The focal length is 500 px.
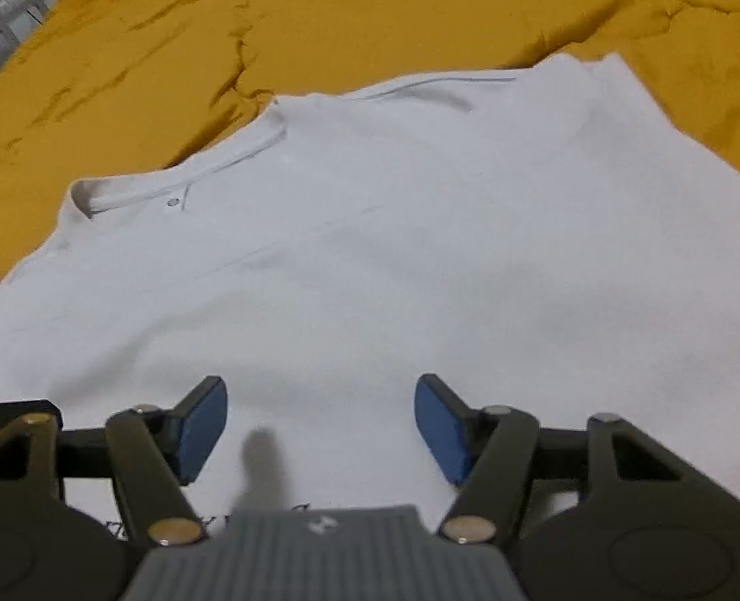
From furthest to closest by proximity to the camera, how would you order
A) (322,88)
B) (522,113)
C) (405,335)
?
(322,88)
(522,113)
(405,335)

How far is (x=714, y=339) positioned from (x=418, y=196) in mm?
126

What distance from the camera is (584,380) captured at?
13.8 cm

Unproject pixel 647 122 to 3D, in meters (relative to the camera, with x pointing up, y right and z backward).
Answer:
(0.079, 0.131, -0.194)

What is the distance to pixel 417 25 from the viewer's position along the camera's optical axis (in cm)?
36.0

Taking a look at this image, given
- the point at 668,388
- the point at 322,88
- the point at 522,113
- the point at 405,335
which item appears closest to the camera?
the point at 668,388

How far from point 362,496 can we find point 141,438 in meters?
0.079

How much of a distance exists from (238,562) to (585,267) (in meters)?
0.143

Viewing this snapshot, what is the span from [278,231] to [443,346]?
9.0 cm

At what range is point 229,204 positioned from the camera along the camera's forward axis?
8.89 inches

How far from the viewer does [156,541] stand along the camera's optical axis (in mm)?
54

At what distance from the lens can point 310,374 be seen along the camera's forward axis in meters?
0.165

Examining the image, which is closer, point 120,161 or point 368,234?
point 368,234

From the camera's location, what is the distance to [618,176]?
0.572ft

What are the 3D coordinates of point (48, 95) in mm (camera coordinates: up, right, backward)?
(348, -549, -667)

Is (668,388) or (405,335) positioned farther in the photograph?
(405,335)

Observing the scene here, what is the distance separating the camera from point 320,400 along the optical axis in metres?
0.160

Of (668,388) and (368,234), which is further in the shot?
(368,234)

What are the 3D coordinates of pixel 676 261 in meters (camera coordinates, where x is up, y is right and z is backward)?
(0.012, 0.107, -0.149)

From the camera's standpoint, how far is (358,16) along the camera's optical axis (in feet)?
1.338

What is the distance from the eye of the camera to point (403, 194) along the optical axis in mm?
200

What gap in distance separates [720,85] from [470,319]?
0.219 m

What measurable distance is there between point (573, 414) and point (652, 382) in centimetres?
2.7
